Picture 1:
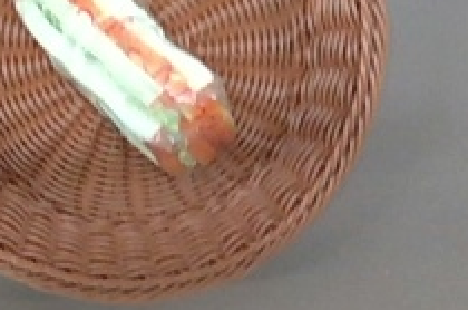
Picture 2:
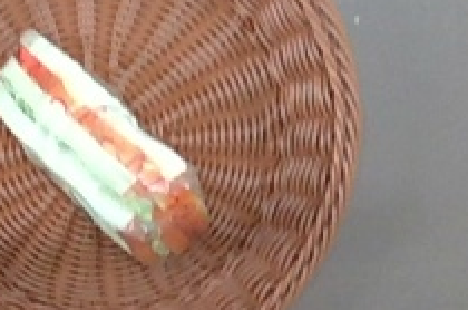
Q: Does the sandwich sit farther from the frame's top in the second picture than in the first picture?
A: Yes
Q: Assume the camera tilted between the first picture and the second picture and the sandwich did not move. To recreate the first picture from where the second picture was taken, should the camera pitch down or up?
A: Down
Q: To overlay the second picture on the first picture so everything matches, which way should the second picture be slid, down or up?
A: Up
